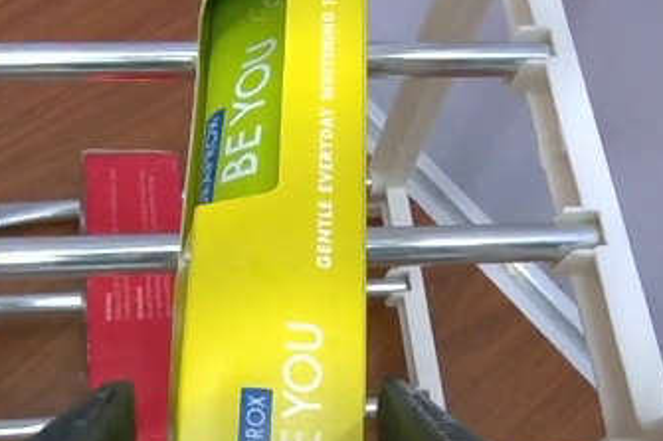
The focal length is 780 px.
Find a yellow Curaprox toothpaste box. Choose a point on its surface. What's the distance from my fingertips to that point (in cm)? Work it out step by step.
Where the fingertips would meet: pixel (254, 398), depth ≈ 14.9 cm
Yellow Curaprox toothpaste box: pixel (270, 287), depth ≈ 14.1 cm
Forward = object depth - fingertip depth = 14.1 - 14.9 = -0.8 cm
Right of the fingertips ≈ 0.3 cm
Down from the fingertips ≈ -2.1 cm
Total distance = sqrt(forward^2 + right^2 + down^2) = sqrt((-0.8)^2 + 0.3^2 + (-2.1)^2) = 2.3 cm
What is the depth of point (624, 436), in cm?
17.8
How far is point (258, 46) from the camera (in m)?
0.166
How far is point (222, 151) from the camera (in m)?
0.157
